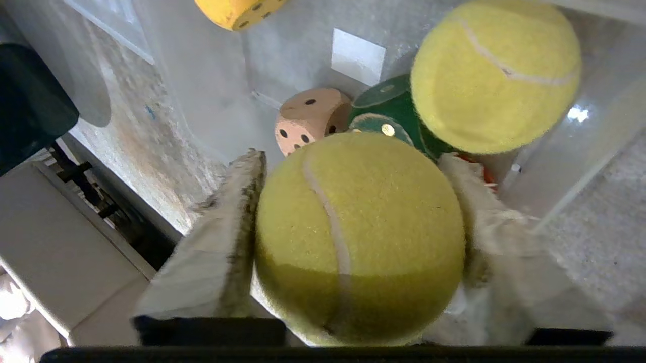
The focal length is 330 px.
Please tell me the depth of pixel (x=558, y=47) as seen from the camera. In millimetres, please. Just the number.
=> 111
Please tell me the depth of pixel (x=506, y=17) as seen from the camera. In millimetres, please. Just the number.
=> 116
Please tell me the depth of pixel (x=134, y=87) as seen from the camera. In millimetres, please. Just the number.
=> 529
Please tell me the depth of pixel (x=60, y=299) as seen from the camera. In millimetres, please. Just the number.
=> 1007
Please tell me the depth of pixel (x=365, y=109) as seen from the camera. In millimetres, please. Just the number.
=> 178
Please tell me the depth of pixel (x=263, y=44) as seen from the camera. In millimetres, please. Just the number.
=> 271
